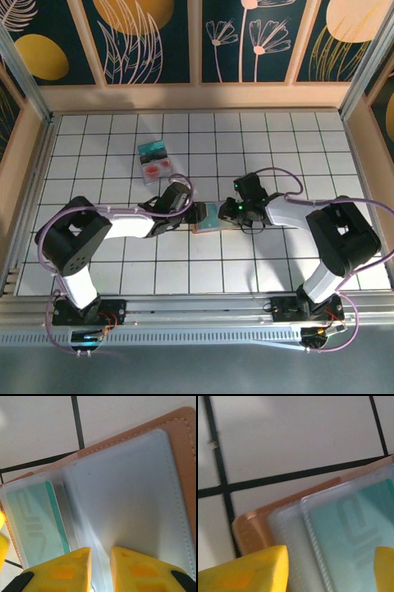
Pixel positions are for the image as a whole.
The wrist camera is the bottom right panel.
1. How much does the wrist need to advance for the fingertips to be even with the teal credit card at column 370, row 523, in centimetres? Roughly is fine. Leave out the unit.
3
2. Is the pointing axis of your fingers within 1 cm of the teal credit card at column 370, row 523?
no
